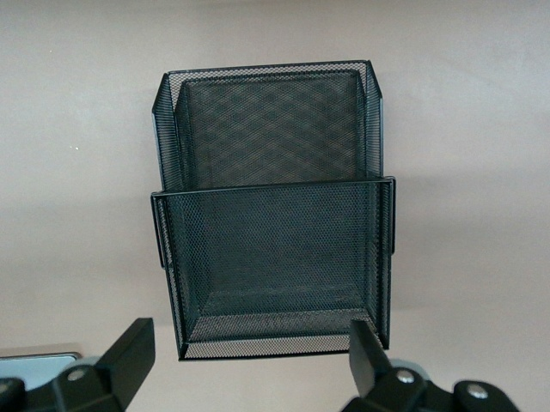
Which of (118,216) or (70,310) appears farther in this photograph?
(70,310)

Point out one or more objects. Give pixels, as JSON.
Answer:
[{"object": "black mesh basket", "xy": [270, 214]}]

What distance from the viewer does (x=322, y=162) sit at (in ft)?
1.595

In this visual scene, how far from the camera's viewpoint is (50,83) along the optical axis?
46.2 cm

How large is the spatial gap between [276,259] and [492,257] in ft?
1.114

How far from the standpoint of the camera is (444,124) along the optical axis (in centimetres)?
47.3

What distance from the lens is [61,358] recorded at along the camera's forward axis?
1.795 ft

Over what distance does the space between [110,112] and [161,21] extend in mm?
144

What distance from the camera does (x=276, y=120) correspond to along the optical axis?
1.551 ft

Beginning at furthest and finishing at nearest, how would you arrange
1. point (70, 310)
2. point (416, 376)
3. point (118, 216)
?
point (70, 310) > point (118, 216) > point (416, 376)

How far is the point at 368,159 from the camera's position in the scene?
420mm

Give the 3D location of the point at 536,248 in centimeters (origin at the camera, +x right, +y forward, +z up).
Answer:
(40.4, 51.3, -6.4)

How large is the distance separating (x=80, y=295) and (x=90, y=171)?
20.5 centimetres

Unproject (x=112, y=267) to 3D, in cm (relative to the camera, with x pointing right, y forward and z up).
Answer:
(-26.0, 52.2, -9.5)

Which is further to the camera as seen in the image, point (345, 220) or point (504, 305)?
point (504, 305)

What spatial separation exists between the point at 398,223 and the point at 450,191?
9.0 centimetres

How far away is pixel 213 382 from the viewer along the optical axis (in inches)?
22.23

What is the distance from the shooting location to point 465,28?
1.462 feet
